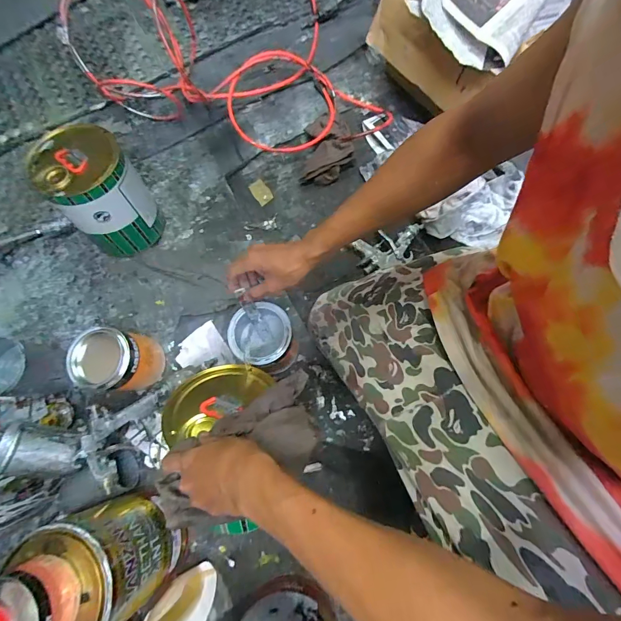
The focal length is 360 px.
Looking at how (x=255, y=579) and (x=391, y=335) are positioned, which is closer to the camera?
(x=391, y=335)

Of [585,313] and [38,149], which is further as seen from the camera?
[38,149]

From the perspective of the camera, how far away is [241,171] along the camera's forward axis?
33.70 inches

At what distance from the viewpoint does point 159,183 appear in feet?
2.838

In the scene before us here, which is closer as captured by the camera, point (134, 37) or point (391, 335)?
point (391, 335)

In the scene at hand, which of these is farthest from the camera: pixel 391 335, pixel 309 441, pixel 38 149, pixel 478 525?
pixel 38 149

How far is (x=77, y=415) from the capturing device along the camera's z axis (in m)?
0.720

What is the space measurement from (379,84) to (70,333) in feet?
3.086

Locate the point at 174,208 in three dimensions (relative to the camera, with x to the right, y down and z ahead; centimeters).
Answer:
(-32.2, -24.1, 84.9)

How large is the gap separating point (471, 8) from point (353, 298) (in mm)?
527

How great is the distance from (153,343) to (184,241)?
242mm

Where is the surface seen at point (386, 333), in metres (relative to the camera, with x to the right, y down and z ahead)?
(0.112, 0.034, 0.524)

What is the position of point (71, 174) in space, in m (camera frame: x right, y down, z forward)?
(-0.421, -0.240, 0.629)

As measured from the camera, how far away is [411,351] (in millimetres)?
480

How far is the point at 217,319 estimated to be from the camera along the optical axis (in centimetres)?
75.2

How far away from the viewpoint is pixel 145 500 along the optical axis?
59.8 cm

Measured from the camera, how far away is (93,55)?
0.996 metres

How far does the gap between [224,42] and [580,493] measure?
3.984 ft

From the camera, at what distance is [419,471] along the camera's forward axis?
36.9cm

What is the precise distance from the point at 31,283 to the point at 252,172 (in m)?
0.566

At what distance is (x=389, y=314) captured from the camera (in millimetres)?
539

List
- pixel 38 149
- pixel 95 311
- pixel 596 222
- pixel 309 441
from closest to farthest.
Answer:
pixel 596 222, pixel 309 441, pixel 38 149, pixel 95 311

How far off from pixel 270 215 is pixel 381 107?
38.6 centimetres
